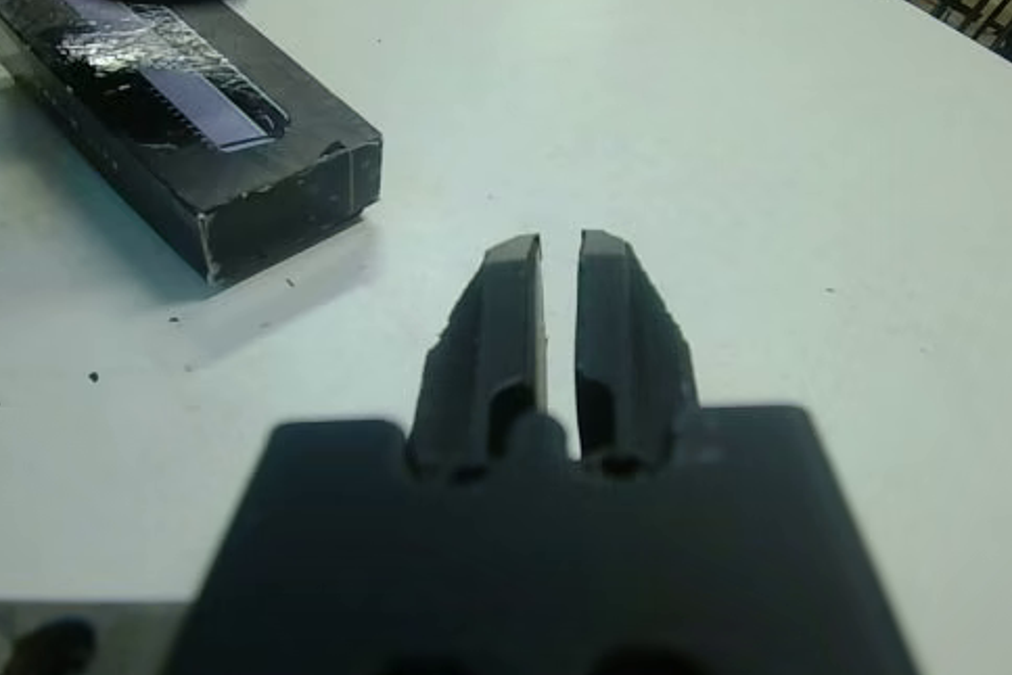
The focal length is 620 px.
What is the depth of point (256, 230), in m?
0.16
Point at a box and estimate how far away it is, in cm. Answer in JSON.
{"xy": [231, 149], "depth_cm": 15.8}
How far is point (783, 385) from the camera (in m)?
0.20
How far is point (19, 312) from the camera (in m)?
0.14
